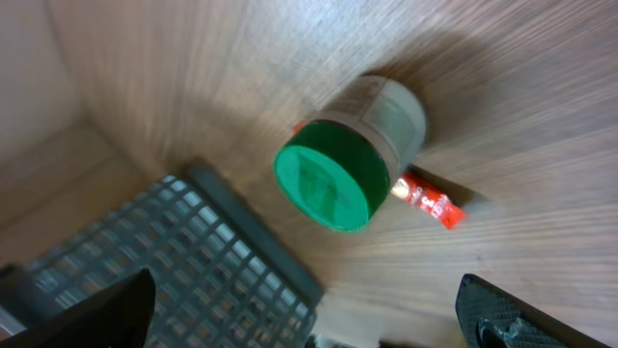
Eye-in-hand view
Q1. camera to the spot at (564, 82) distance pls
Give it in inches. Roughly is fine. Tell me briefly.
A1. The spot at (564, 82) sits 6 inches from the camera.

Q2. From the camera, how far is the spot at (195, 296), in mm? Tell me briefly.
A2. From the viewpoint of this photo, the spot at (195, 296) is 414 millimeters away.

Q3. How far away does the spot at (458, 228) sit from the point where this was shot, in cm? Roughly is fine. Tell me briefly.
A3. The distance between the lens and the spot at (458, 228) is 25 centimeters.

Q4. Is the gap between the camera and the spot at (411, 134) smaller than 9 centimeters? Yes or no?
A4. no

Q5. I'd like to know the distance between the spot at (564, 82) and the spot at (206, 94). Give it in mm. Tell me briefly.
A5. Straight-line distance, the spot at (564, 82) to the spot at (206, 94): 315 millimeters.

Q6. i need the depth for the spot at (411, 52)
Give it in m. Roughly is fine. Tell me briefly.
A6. The depth of the spot at (411, 52) is 0.18 meters.

